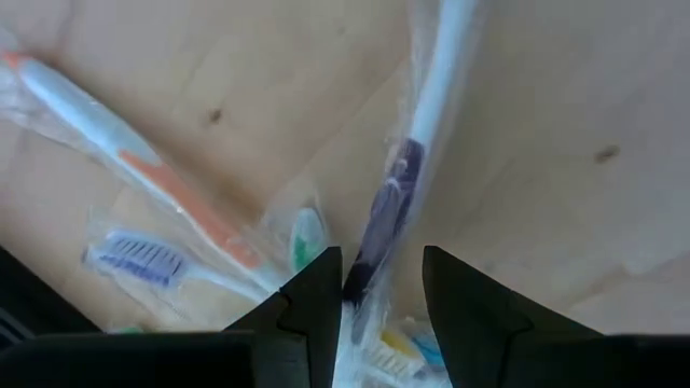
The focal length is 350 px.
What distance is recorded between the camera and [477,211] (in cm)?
10.6

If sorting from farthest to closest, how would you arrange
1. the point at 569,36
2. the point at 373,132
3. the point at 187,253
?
the point at 187,253, the point at 373,132, the point at 569,36

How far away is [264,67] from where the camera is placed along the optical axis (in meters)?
0.102

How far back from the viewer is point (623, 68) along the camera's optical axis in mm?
81

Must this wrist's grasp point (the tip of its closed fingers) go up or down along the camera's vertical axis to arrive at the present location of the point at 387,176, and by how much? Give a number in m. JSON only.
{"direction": "up", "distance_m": 0.026}

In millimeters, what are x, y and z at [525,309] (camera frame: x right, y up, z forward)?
(34, -21, 66)

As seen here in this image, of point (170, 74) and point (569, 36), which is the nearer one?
point (569, 36)

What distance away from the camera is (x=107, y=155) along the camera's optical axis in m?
0.127

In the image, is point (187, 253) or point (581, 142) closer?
point (581, 142)

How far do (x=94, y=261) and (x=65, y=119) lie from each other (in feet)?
0.232

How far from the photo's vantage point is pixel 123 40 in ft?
0.362

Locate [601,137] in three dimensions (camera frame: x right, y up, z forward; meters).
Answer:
(0.065, 0.015, 0.088)

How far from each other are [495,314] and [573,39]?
6.6cm

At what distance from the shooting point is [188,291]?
0.496ft

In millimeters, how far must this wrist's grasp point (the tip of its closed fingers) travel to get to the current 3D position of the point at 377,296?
18

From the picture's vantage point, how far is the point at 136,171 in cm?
12.5

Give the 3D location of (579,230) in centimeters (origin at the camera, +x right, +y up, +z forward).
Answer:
(6.7, -0.9, 10.1)

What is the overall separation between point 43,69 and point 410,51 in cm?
12.5

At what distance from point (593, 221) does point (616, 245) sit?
0.010 metres

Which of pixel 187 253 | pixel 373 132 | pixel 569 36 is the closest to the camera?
pixel 569 36

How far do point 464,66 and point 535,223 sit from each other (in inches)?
2.00

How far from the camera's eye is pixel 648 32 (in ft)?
0.251

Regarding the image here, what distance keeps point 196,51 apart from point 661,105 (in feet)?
0.409

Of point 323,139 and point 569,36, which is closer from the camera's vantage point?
point 569,36

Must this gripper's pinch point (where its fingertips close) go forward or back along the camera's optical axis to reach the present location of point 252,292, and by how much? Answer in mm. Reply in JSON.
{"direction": "forward", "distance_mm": 29}

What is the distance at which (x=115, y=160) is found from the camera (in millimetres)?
125

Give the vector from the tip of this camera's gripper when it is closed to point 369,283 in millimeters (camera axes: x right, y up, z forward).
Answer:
(-3, -9, 4)
